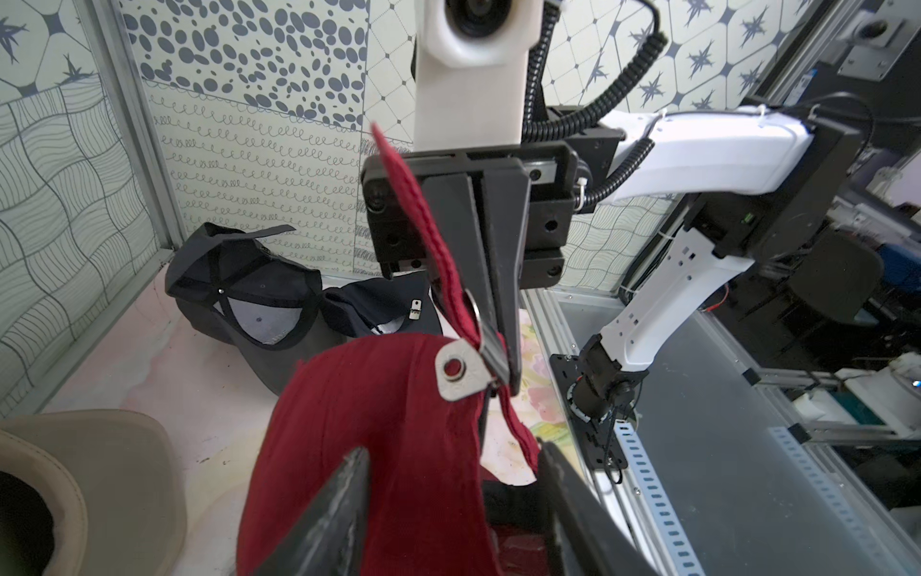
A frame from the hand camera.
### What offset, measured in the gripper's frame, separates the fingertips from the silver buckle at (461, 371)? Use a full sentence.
The three-part move needed to put the fingertips on the silver buckle at (461, 371) is 2 mm right, 23 mm up and 11 mm forward.

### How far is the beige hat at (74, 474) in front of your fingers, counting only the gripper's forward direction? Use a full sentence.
The beige hat at (74, 474) lies ahead of the gripper tips, along the gripper axis, by 129 mm.

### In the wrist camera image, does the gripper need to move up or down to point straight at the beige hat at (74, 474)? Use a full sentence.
In the camera picture, the vertical way to aim at the beige hat at (74, 474) is down.

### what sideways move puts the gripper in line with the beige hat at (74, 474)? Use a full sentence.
For the fingers to line up with the beige hat at (74, 474), the hand should shift 351 mm left.

